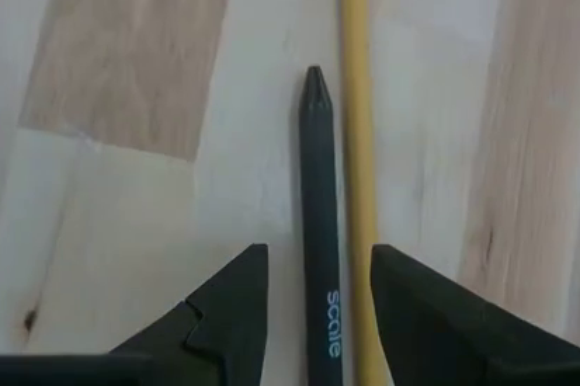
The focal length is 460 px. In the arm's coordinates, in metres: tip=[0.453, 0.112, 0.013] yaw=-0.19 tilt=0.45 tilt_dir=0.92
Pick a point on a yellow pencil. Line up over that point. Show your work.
Yellow pencil: at (357, 96)
Going straight down, the gripper lands at: (305, 255)
Gap right in the image ≈ 0.016 m
Gap up in the image ≈ 0.045 m
Image right, in the arm's axes = (cos(yaw), sin(yaw)) = (cos(-0.19), sin(-0.19)) = (0.982, -0.189)
Image up, in the arm's axes = (-sin(yaw), cos(yaw)) = (0.189, 0.982)
Move = gap right × image right + gap up × image up = 0.016 × (0.982, -0.189) + 0.045 × (0.189, 0.982) = (0.024, 0.041) m
Target = tip + move = (0.453, 0.112) + (0.024, 0.041) = (0.477, 0.153) m
Length of the move = √(0.024² + 0.041²) = 0.048 m
Lined up to begin with (within 0.02 m)? 0.048 ≥ 0.02, so no
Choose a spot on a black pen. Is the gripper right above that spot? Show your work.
Black pen: at (318, 209)
Going straight down, the gripper lands at: (305, 255)
Gap right in the image ≈ 0.003 m
Gap up in the image ≈ 0.012 m
Image right, in the arm's axes = (cos(yaw), sin(yaw)) = (cos(-0.19), sin(-0.19)) = (0.982, -0.189)
Image up, in the arm's axes = (-sin(yaw), cos(yaw)) = (0.189, 0.982)
Move = gap right × image right + gap up × image up = 0.003 × (0.982, -0.189) + 0.012 × (0.189, 0.982) = (0.005, 0.011) m
Target = tip + move = (0.453, 0.112) + (0.005, 0.011) = (0.458, 0.123) m
Length of the move = √(0.005² + 0.011²) = 0.012 m
Lined up (within 0.02 m)? 0.012 < 0.02, so yes
